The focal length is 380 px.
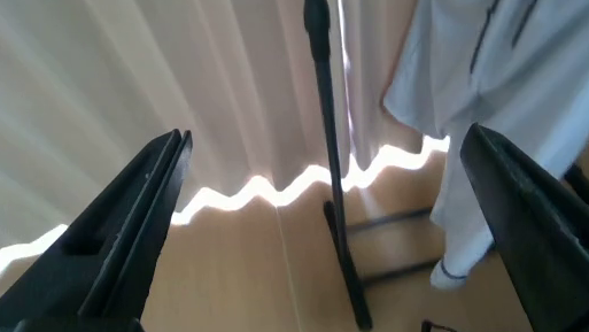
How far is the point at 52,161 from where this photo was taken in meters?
1.02

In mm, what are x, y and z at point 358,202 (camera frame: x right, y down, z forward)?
(202, 115, 1208)

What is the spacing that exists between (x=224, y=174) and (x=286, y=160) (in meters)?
0.20

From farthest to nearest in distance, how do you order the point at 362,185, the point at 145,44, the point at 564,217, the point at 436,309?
1. the point at 362,185
2. the point at 436,309
3. the point at 145,44
4. the point at 564,217

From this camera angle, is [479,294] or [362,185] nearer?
[479,294]

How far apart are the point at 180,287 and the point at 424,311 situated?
28.04 inches

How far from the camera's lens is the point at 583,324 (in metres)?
0.10

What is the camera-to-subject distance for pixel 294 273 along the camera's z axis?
3.689 ft

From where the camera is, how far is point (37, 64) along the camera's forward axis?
777mm

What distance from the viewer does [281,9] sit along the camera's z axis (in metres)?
0.81

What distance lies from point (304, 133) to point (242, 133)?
0.19 meters

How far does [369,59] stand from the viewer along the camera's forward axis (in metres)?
0.91

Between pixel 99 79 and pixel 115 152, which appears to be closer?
pixel 99 79

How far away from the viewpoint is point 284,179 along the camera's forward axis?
1.27 metres

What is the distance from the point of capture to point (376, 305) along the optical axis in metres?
1.02

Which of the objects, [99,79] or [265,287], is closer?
[99,79]

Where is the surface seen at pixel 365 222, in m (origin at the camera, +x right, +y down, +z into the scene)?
(0.215, 0.171, 1.161)

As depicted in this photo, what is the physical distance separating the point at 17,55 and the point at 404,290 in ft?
3.50

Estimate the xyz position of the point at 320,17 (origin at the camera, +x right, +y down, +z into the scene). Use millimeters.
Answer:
(32, -187, 466)

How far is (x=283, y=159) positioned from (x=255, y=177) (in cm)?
15.3

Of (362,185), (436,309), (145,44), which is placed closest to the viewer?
(145,44)

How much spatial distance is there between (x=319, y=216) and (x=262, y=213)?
0.19 metres

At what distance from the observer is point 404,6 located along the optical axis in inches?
32.36
